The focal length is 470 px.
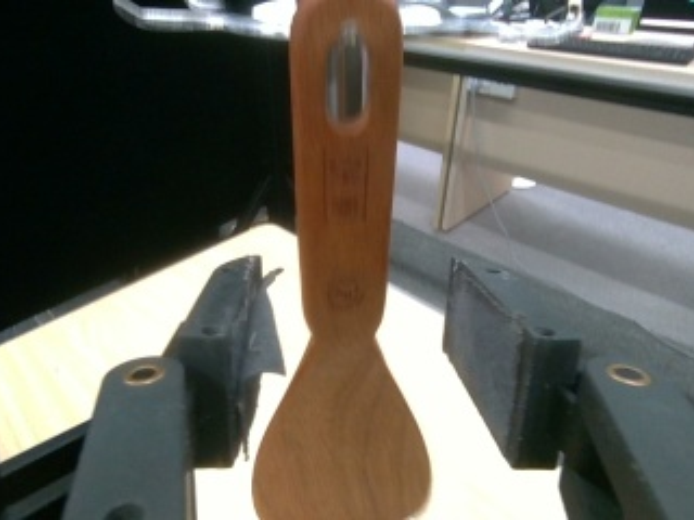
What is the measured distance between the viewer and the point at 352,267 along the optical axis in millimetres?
90

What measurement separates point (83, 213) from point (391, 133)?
1.068 meters

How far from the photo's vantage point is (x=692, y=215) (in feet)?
5.042

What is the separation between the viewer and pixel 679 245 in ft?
7.067

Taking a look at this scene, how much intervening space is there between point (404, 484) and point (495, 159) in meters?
1.899

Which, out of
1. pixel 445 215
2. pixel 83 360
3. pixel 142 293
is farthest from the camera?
pixel 445 215

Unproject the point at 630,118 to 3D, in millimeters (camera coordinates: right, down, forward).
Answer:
(870, -440, 1519)

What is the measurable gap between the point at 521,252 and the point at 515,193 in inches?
21.40

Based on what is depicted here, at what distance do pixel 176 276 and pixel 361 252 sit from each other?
63.3cm

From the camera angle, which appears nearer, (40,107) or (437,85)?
(40,107)

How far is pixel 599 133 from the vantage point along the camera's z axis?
158.8 cm

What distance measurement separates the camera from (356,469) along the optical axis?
0.318 feet

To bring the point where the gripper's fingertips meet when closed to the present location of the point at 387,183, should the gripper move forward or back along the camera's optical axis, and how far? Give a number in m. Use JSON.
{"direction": "back", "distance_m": 0.018}

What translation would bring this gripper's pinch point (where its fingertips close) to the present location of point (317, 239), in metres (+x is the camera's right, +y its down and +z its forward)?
(-0.006, -0.012, -0.024)

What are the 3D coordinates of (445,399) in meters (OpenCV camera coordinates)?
(0.105, 0.151, 0.516)

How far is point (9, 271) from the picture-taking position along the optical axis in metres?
0.911

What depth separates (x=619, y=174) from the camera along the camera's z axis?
63.30 inches

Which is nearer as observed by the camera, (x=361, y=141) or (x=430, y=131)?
(x=361, y=141)

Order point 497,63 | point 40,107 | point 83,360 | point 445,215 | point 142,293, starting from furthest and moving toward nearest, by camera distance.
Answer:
point 445,215
point 497,63
point 40,107
point 142,293
point 83,360

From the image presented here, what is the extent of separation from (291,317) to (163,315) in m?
0.170

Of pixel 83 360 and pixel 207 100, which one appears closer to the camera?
pixel 83 360

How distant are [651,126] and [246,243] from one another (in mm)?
1365

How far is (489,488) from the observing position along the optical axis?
436 millimetres

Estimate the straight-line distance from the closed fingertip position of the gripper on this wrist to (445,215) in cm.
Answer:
202.9

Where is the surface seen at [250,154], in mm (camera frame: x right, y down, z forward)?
(-275, -298, 1316)

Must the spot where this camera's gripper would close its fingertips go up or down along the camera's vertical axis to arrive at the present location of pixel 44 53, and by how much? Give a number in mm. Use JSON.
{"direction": "up", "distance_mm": 383}

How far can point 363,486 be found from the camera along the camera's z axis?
98 millimetres
